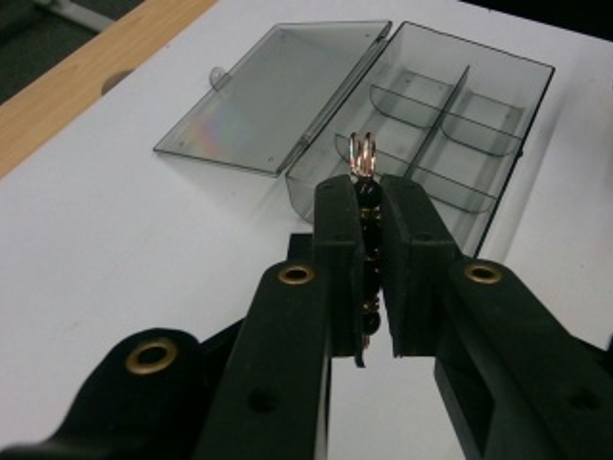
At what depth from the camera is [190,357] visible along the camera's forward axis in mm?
63

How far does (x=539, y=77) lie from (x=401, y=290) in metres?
0.297

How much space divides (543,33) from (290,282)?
17.11 inches

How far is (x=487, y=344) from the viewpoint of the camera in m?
0.060

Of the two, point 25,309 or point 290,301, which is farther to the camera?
point 25,309

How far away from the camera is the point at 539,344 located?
5.7 centimetres

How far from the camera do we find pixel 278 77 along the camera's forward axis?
0.368 m

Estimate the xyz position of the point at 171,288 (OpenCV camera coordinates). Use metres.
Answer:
(-0.087, 0.038, 0.275)

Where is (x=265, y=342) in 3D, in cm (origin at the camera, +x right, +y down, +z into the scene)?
(-0.6, 1.7, 6.2)

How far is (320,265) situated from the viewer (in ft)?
0.271

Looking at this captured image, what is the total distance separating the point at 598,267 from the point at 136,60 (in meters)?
0.444

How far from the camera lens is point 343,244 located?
0.082m

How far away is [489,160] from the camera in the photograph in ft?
1.012

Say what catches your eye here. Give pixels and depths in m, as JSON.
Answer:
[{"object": "box", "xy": [447, 125], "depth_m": 0.313}]

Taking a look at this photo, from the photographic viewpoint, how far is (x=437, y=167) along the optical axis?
0.308 meters

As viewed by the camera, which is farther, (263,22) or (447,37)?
(263,22)

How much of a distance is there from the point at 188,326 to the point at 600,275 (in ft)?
0.872

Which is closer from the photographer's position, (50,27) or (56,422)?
(56,422)
